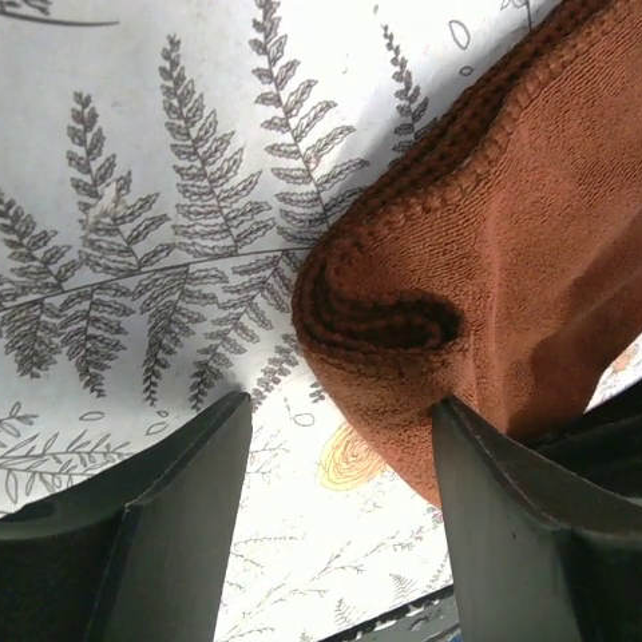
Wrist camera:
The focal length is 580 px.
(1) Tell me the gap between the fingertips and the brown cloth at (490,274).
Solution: 55 mm
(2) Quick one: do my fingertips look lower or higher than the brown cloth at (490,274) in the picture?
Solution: lower
